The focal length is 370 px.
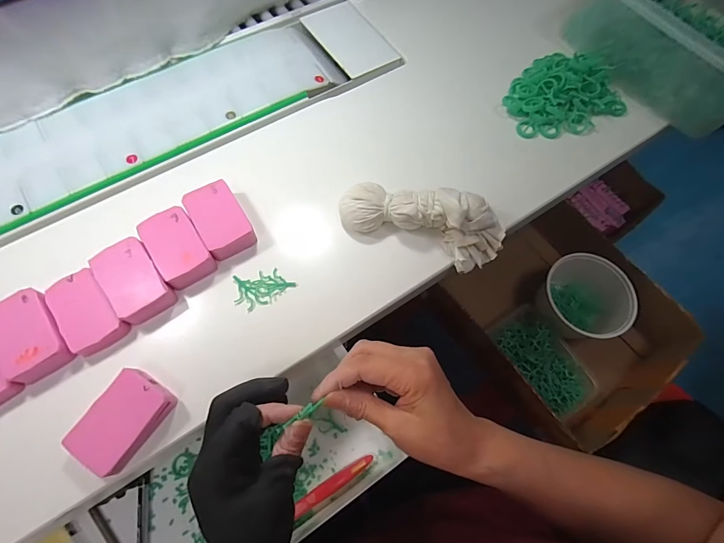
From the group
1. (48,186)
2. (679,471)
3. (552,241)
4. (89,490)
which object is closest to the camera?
(89,490)

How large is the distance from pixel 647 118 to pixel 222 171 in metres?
0.511

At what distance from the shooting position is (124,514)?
375mm

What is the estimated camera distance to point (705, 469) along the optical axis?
0.470 m

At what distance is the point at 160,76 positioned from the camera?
0.435 m

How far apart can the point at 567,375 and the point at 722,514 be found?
0.309 m

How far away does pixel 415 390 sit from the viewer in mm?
245

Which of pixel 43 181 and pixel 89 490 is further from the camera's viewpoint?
pixel 43 181

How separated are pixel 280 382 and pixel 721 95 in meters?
0.536

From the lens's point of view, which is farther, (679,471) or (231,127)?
(679,471)

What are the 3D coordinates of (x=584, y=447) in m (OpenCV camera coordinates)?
(0.287, 0.228, 0.468)

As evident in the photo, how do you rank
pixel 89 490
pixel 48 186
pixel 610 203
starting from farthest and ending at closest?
1. pixel 610 203
2. pixel 48 186
3. pixel 89 490

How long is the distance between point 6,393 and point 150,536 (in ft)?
0.651

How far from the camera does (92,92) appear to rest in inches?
16.84

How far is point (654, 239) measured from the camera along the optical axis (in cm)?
121.8

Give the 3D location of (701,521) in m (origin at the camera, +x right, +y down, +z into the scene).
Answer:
(0.235, 0.173, 0.249)

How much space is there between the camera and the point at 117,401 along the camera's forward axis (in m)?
0.285

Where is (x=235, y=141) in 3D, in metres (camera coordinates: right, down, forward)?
(-0.140, -0.143, 0.413)

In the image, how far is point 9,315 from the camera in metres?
0.311

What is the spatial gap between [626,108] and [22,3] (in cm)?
65.5

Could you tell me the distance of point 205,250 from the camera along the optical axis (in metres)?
0.340

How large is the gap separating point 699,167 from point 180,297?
1.394 m
